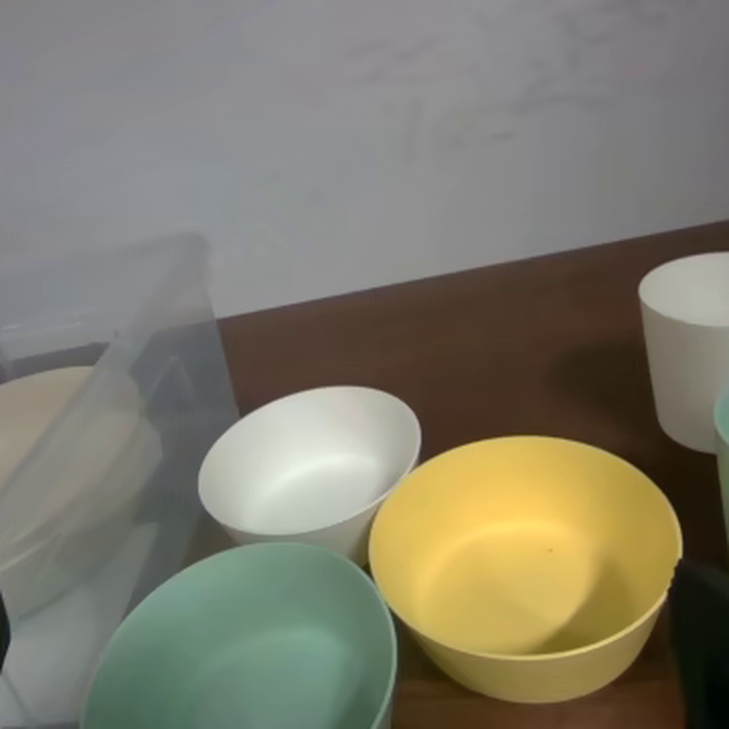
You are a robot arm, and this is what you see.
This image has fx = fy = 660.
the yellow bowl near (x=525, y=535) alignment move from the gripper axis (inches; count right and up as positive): 3.9, -5.4
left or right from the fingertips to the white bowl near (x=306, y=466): left
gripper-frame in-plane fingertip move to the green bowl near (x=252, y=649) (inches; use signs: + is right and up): -1.2, -6.7
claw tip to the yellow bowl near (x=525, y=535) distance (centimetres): 24.8
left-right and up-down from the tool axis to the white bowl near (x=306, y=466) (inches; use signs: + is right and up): -0.4, -6.1
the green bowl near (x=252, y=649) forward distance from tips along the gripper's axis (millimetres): 144
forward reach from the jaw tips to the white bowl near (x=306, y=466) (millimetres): 268
